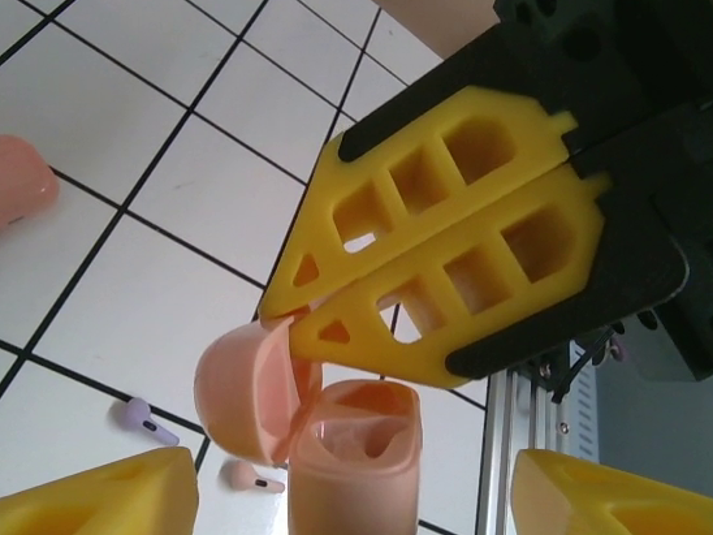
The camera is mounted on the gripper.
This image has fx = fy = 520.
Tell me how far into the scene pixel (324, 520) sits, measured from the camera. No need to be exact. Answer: ~7 cm
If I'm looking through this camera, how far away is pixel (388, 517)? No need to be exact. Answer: ~7 cm
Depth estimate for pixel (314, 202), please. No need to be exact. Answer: ~10 cm
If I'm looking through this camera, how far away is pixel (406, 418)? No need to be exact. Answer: ~9 cm
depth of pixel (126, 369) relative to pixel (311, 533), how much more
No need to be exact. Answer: ~19 cm
